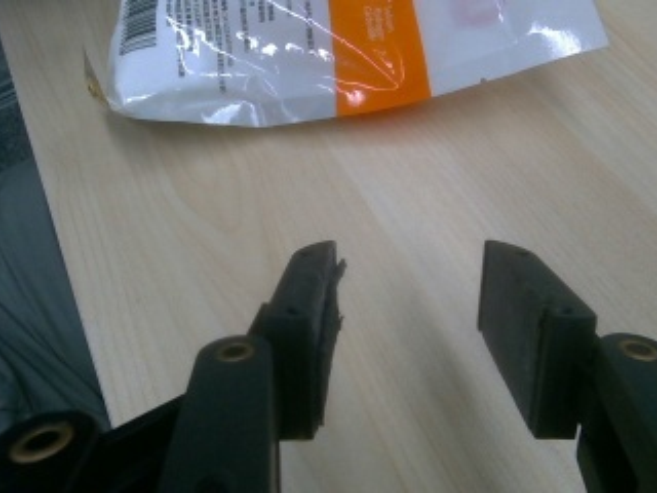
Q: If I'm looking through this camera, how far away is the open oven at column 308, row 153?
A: not in this picture
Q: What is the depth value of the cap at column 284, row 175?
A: no cap visible
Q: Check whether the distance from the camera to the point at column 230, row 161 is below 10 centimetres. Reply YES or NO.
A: NO
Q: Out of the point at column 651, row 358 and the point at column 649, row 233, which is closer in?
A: the point at column 651, row 358
